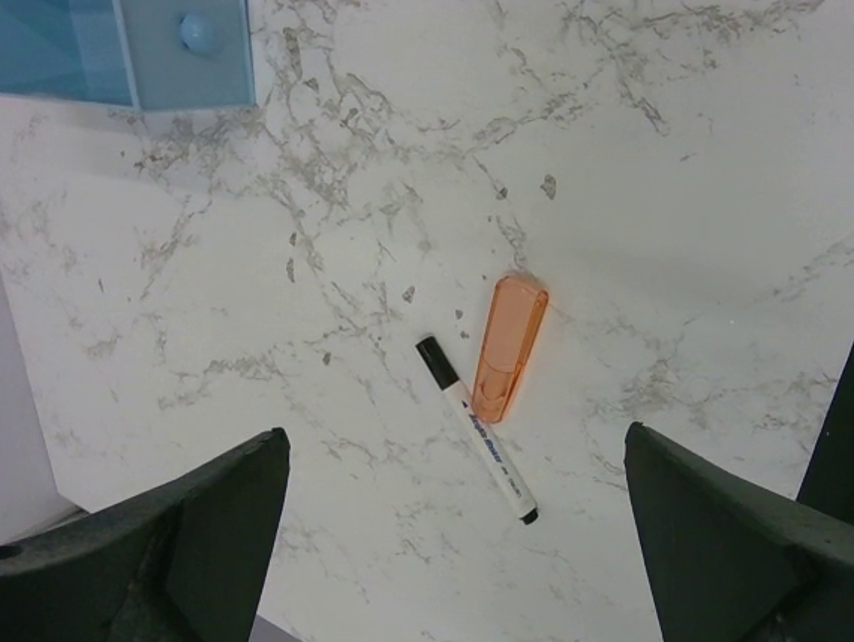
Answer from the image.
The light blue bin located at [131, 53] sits 26.3 cm from the gripper's fingertips.
